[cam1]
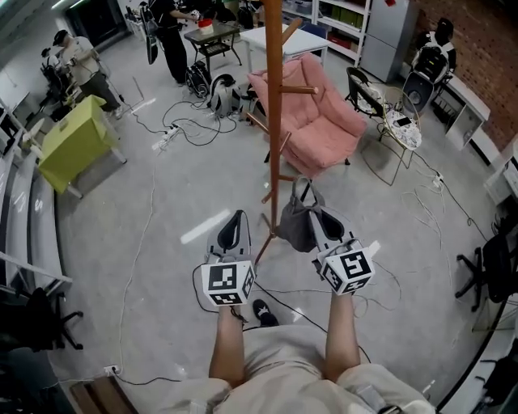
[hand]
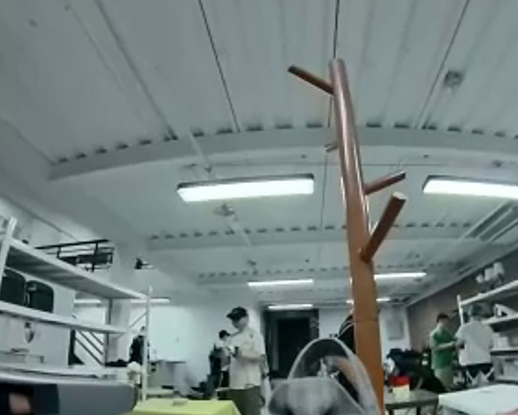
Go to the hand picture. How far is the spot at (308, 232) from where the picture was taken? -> 3.65 meters
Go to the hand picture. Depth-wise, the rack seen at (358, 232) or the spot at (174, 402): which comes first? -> the rack seen at (358, 232)
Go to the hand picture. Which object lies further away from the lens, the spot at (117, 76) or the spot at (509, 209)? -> the spot at (509, 209)
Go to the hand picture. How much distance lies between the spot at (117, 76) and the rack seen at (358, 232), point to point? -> 2.02 meters
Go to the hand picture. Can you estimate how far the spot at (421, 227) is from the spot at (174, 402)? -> 3.50 meters
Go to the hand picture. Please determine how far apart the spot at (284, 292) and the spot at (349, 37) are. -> 4.09 meters
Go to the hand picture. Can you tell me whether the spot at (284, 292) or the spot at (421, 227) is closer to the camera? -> the spot at (421, 227)
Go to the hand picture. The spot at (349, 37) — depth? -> 1.51 meters
